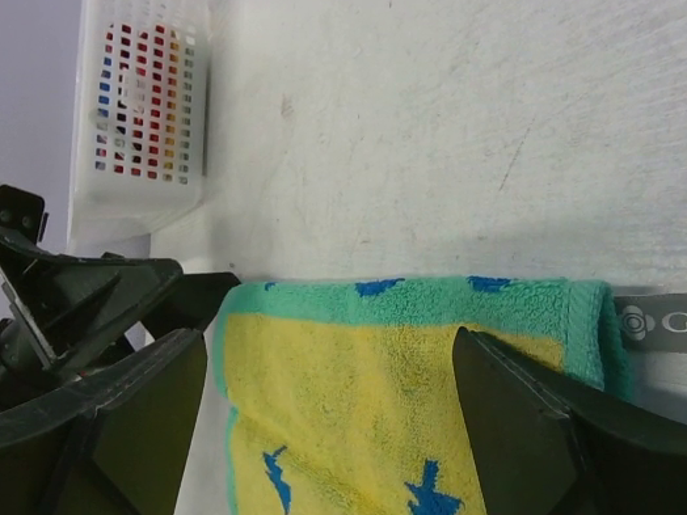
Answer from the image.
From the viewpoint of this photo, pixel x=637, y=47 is 12cm away.
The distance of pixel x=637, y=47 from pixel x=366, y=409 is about 14cm.
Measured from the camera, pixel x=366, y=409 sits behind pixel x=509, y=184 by 4cm.
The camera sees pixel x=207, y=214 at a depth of 45cm.
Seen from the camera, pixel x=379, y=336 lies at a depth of 19cm.
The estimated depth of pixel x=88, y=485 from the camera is 8cm.
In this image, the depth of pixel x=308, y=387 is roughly 23cm.
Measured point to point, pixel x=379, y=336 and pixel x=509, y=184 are 7cm apart.
